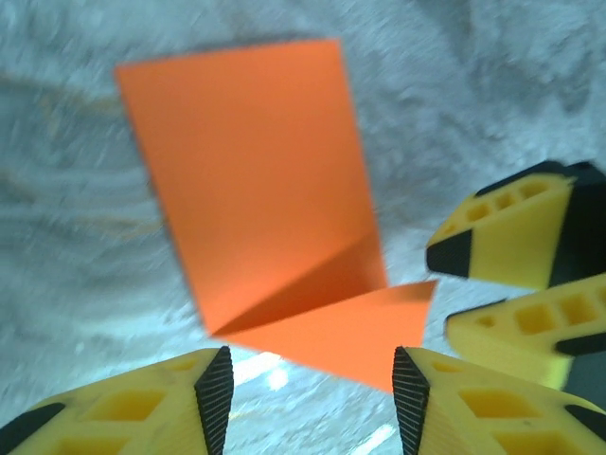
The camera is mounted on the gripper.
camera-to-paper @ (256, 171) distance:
150 mm
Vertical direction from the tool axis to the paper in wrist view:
Up
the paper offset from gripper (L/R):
Left by 23 mm
